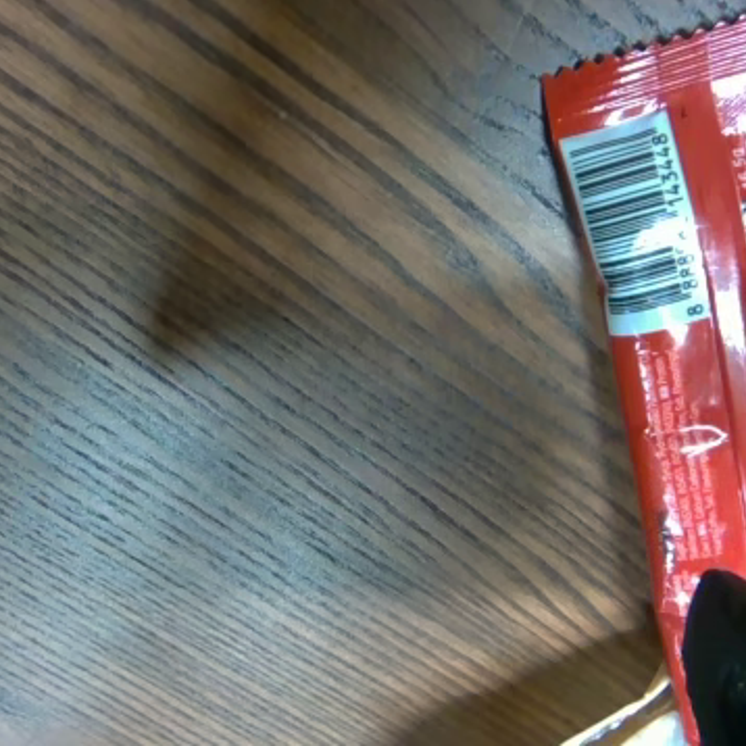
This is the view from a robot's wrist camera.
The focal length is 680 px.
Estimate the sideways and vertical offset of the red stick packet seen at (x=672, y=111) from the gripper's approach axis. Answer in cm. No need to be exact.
It's 6 cm to the right and 6 cm up in the gripper's frame.
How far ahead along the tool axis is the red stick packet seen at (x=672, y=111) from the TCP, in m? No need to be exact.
Roughly 0.04 m.
